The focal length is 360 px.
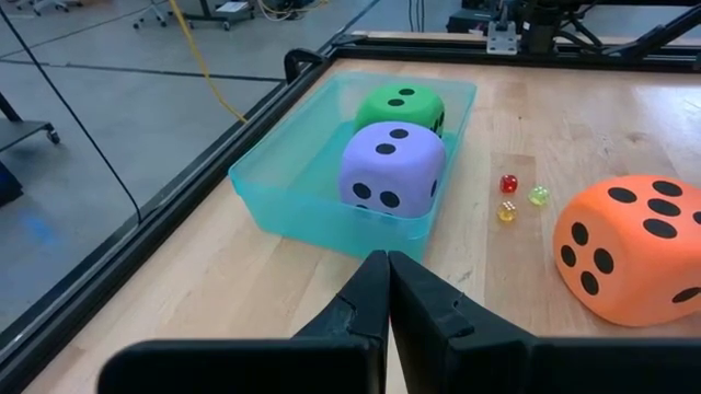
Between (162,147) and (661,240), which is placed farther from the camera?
(162,147)

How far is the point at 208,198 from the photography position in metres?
0.392

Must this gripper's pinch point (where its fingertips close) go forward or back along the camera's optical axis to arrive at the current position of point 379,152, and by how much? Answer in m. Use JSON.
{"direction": "forward", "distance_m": 0.189}

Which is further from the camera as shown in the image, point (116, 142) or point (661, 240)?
point (116, 142)

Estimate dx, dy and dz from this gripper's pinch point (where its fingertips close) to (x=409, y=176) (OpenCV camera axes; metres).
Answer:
(0.035, -0.039, 0.176)

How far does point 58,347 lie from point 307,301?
0.190 m

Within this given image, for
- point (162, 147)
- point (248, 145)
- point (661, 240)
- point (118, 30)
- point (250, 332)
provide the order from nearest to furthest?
point (661, 240)
point (250, 332)
point (248, 145)
point (162, 147)
point (118, 30)

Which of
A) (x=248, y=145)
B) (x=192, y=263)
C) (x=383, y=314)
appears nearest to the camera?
(x=383, y=314)

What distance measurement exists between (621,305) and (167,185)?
76.25 inches

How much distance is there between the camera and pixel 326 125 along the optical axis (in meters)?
0.462

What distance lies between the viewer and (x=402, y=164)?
286mm

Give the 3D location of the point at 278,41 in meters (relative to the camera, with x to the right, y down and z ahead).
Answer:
(-0.721, -1.545, 3.410)

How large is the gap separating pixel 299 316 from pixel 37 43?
5.356 meters

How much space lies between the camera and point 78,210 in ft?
5.702

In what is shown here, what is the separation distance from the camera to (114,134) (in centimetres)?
225.5

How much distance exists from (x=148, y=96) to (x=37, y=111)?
840mm

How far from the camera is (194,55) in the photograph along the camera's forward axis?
3255 mm

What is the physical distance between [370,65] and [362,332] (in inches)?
25.81

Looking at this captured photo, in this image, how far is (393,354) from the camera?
0.248m

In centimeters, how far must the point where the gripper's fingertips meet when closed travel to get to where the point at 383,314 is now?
4.3

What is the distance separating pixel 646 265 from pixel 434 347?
0.220m

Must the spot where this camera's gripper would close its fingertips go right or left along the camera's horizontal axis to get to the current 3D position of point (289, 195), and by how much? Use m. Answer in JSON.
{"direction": "left", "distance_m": 0.063}

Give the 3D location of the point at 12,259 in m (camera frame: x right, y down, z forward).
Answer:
(-1.476, 0.256, 1.522)

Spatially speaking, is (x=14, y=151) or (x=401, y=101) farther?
(x=14, y=151)

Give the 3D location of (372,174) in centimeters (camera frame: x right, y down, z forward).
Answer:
(1.6, -2.2, 29.3)

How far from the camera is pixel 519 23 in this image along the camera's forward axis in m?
0.670

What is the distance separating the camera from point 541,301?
0.889ft
